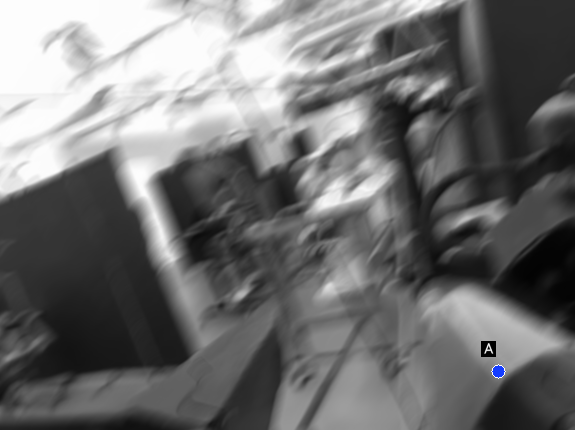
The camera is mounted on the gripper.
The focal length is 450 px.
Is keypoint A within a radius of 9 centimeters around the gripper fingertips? yep
